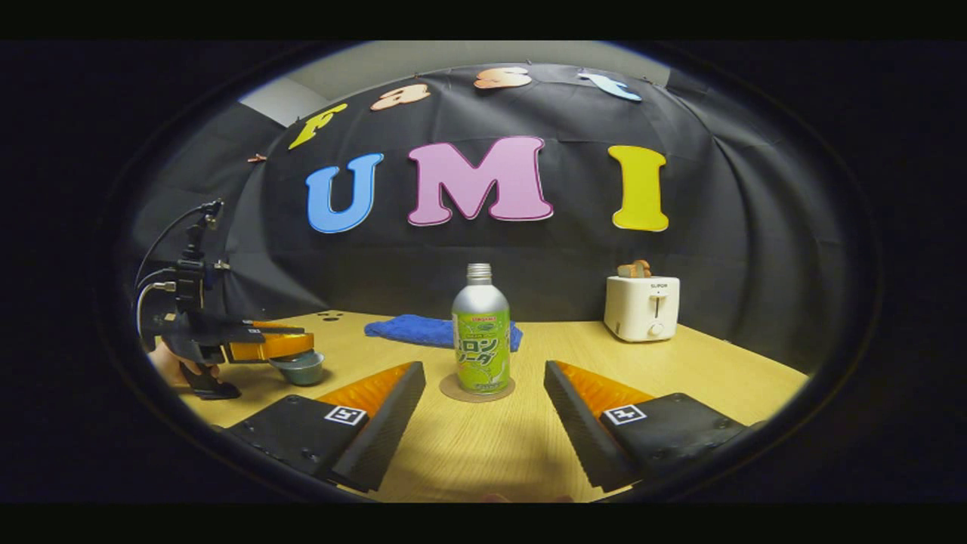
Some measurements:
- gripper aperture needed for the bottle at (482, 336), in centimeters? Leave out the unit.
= 6.6
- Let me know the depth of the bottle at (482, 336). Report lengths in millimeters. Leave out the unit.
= 256
